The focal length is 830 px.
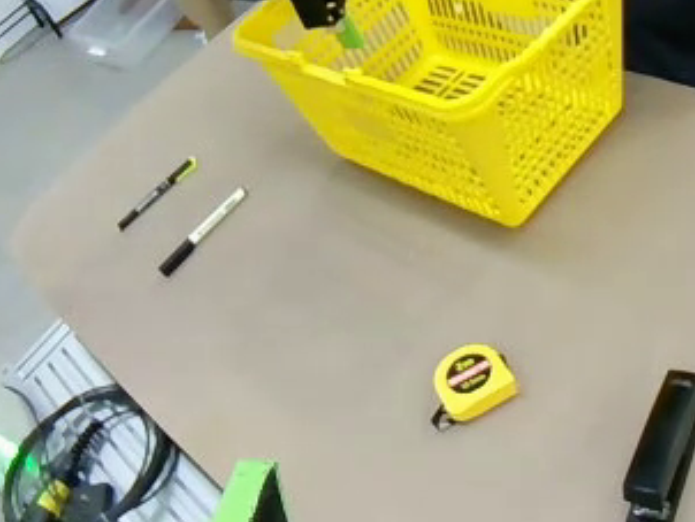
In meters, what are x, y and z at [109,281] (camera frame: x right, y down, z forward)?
(-0.288, 0.026, 0.986)

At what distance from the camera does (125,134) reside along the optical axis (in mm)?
1199

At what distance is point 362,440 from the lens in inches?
27.47

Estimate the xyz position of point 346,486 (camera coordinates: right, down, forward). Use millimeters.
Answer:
(-5, 185, 674)

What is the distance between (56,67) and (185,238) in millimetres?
3032

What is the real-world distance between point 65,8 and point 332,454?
390.0cm

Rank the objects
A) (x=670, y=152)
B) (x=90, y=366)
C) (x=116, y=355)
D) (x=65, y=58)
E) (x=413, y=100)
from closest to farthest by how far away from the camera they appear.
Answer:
(x=413, y=100) < (x=670, y=152) < (x=116, y=355) < (x=90, y=366) < (x=65, y=58)

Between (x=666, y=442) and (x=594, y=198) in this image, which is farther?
(x=594, y=198)

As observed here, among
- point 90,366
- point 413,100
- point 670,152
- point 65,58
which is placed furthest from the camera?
point 65,58

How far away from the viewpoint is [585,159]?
0.79 metres

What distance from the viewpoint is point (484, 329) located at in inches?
28.15

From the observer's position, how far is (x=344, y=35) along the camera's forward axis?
84.6 cm

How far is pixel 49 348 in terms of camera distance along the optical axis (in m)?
1.19

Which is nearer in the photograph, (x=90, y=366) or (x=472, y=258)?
(x=472, y=258)

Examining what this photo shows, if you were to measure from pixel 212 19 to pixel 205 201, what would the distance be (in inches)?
76.73

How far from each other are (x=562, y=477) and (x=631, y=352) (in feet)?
0.39

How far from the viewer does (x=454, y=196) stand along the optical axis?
794 millimetres

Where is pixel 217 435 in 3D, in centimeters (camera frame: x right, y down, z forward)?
(-12.4, 16.2, 76.6)

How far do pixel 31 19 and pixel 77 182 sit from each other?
339.3 cm

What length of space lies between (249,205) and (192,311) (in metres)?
0.15

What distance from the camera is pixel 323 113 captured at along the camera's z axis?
0.84m

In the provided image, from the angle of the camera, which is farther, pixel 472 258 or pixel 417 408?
pixel 472 258

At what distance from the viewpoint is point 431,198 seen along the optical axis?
84.7cm
